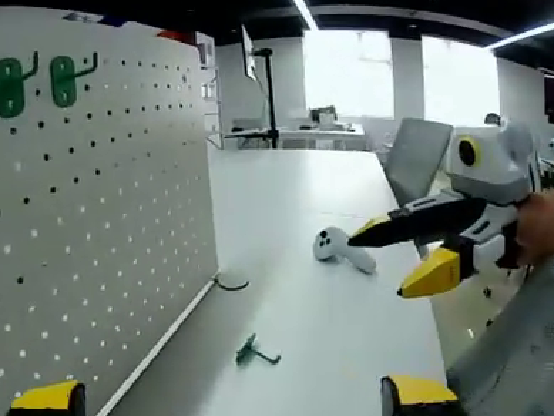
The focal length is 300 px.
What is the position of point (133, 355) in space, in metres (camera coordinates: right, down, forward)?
(-0.156, 0.161, 0.275)

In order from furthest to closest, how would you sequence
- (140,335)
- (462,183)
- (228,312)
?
(228,312)
(140,335)
(462,183)

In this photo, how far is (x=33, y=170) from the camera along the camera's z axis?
16.2 cm

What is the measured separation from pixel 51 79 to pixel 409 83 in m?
6.131

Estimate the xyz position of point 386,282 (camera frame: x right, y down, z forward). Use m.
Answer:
(0.187, 0.119, 0.471)

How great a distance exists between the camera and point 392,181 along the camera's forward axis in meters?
1.250

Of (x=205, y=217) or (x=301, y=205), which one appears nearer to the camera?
(x=205, y=217)

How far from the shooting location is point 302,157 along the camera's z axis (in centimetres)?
165.8

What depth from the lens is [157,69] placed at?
0.978 ft

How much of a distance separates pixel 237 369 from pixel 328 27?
601.6 cm

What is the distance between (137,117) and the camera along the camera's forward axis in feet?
0.906

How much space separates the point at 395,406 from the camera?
0.075 m

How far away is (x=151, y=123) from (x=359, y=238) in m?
0.245

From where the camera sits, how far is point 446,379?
10.78 inches

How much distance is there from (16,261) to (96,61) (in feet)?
0.575

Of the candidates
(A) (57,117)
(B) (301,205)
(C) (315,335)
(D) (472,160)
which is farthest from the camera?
(B) (301,205)

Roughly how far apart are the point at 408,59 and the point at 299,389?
6209 millimetres

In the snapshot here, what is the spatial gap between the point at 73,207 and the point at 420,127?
1266 mm

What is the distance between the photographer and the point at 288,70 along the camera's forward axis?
524.0 cm

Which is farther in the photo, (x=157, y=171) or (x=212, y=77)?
(x=212, y=77)

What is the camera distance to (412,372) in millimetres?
288

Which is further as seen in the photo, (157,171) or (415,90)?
(415,90)

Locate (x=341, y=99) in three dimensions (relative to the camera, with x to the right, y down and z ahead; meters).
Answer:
(1.234, -2.039, 5.309)
